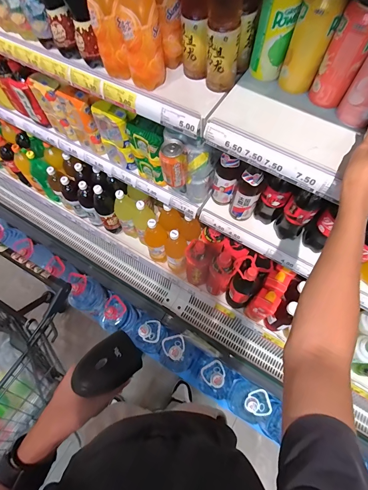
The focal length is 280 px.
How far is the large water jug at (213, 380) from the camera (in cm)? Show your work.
Edge pixels: (194, 367), (231, 386)
Real span ≈ 18.1 cm
Apparent span = √((231 − 194)² + (386 − 367)²) = 42 px
Depth = focal length × real span ÷ apparent span = 280 × 18.1 ÷ 42 = 120.7 cm
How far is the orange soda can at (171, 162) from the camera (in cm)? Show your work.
Edge pixels: (170, 140), (178, 189)
Real span ≈ 12.0 cm
Apparent span = √((178 − 170)² + (189 − 140)²) = 50 px
Depth = focal length × real span ÷ apparent span = 280 × 12.0 ÷ 50 = 67.2 cm
